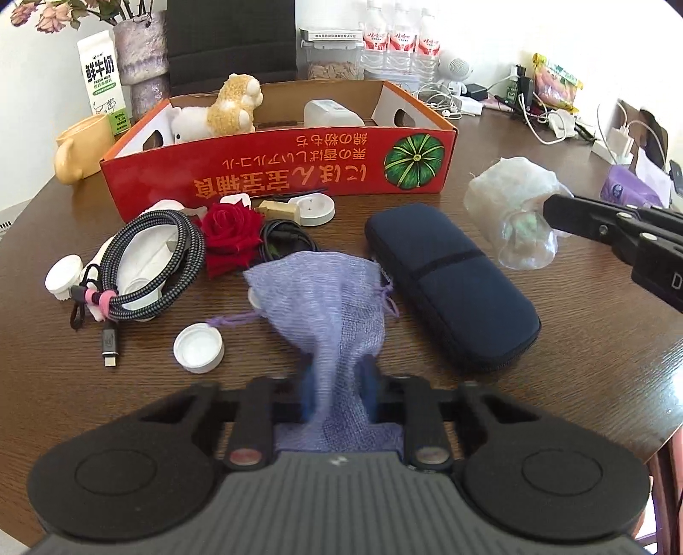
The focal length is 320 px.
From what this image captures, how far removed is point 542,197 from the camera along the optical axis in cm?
13.8

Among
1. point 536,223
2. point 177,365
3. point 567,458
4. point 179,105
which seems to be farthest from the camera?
point 179,105

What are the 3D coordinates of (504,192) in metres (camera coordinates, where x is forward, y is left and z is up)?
(0.153, -0.090, 0.051)

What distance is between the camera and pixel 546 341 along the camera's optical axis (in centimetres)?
18.6

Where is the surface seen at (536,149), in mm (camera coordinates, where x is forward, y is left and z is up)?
(462, -357, 247)

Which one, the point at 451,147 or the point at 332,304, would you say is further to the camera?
the point at 451,147

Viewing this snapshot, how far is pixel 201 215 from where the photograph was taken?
0.674ft

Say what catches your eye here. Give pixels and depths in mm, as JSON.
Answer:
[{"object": "white container", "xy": [328, 113], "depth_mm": 275}, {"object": "table", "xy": [554, 363], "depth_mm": 174}, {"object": "red rose", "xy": [231, 232], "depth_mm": 203}, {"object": "white bottle cap", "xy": [199, 347], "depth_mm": 169}, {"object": "purple drawstring pouch", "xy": [324, 294], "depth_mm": 160}, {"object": "navy zip case", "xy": [448, 285], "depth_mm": 184}]

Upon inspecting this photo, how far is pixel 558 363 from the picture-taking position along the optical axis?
174 mm

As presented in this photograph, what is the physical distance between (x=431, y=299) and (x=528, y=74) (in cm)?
86.0

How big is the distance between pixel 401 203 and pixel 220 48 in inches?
19.42

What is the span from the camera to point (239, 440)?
6.4 centimetres

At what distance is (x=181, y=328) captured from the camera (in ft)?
0.61

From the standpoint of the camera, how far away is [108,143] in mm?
355

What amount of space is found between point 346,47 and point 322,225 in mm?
445

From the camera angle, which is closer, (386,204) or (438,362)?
(438,362)

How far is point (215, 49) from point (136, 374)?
0.59 m

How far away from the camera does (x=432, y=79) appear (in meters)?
0.60
